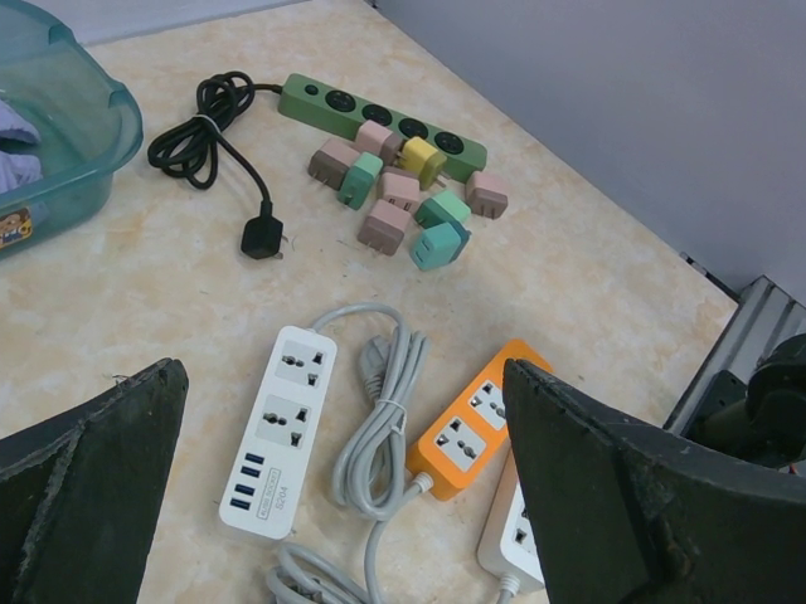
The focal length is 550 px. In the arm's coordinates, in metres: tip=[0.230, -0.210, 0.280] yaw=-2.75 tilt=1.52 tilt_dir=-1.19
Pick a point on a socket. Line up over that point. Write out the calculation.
Socket: pixel (261, 493)
Going straight down, the gripper lands at: (250, 571)
Offset right in the image ≈ 0.001 m
Offset up in the image ≈ 0.041 m
Image right, in the arm's axes = (cos(yaw), sin(yaw)) = (cos(-2.75), sin(-2.75)) = (-0.924, -0.382)
Image up, in the arm's axes = (-sin(yaw), cos(yaw)) = (0.382, -0.924)
Move = offset right · image right + offset up · image up = 0.001 · (-0.924, -0.382) + 0.041 · (0.382, -0.924) = (0.015, -0.038) m
New position = tip + move = (0.230, -0.210) + (0.015, -0.038) = (0.245, -0.248) m
Distance to move = √(0.015² + (-0.038)²) = 0.041 m
Lined up already (within 0.02 m)? 0.041 ≥ 0.02, so no
